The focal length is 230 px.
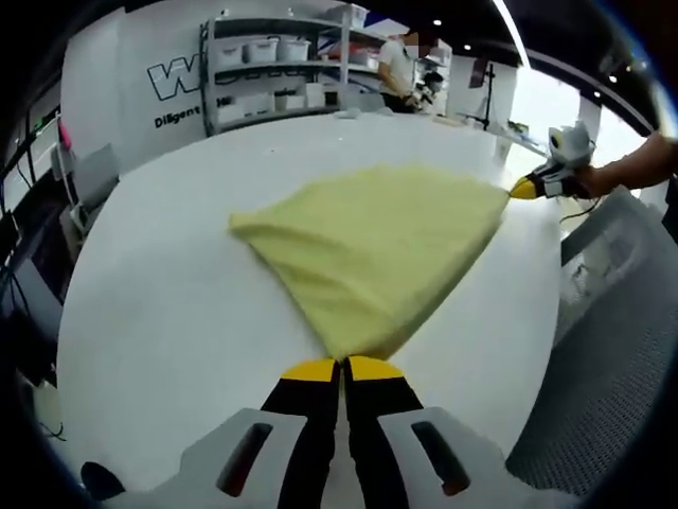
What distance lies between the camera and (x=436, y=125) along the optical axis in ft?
3.55

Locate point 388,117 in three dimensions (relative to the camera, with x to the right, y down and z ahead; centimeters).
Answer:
(26.8, -81.3, 114.3)

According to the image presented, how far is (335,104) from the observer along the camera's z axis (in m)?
2.34

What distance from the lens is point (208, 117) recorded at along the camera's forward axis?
1.82 metres

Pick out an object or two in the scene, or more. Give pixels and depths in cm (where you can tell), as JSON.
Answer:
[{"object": "white table", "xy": [159, 309], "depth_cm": 14.6}, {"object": "shelf rack", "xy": [270, 70]}, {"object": "yellow cloth", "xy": [371, 248], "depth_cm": 19.1}, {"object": "person", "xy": [398, 69], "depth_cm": 134.8}]

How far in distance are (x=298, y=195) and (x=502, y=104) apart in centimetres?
585.8

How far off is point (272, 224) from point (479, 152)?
77.4 centimetres

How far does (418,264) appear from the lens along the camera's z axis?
181mm

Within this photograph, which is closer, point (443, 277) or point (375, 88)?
point (443, 277)

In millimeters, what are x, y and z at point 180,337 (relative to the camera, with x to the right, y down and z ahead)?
(-124, 64, 130)

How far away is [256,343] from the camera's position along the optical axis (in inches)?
5.37

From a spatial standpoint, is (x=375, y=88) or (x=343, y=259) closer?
(x=343, y=259)

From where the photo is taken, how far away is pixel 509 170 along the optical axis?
1.672ft

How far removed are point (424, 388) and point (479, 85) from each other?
231.6 centimetres

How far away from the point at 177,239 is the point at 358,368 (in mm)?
256

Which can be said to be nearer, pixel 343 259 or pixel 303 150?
pixel 343 259

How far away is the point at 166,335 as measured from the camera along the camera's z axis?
0.423 feet

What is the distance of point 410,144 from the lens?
56.6 cm
